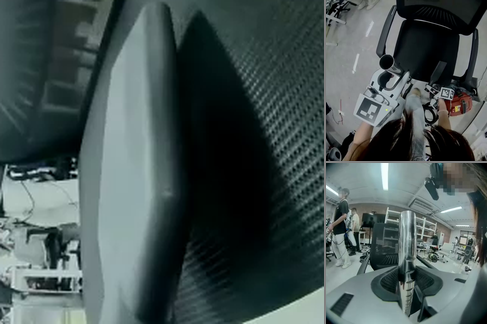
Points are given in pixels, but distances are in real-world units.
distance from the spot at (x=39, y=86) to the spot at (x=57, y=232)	209.3 cm
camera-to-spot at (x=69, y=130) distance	50.5 cm
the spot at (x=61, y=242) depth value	227.6 cm
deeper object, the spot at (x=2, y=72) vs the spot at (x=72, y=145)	The spot at (x=72, y=145)
